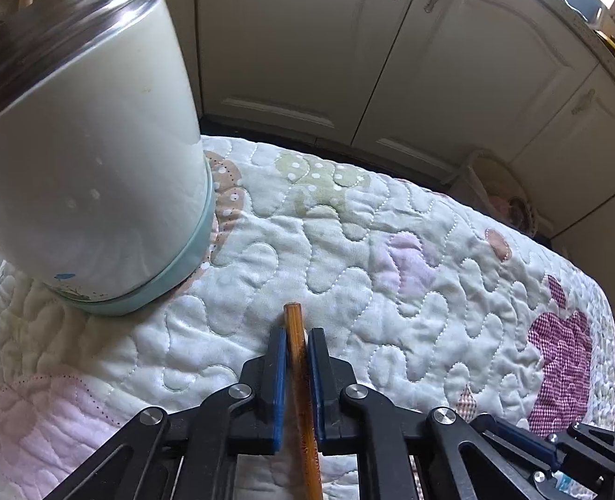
**I need to know if the white container @ (80, 174) is closer than 9 cm to the camera. Return a boolean.**
true

**How far apart are the white container @ (80, 174) and the spot at (398, 294) in real space, point to point, in centimetres?**
14.3 cm

**Let me know the depth of the wooden chopstick @ (305, 430). I need it in centimetres.**
10.1 cm

**Find the distance between the spot at (431, 381) and the camera. I need it in centimetres.**
12.7 cm

**Measure the straight-line distance from the spot at (254, 123) to the wooden chopstick @ (305, 430). I need it in centimetres.**
84.3 cm

**distance camera the spot at (254, 123)
I need it in centimetres.**
79.3 cm

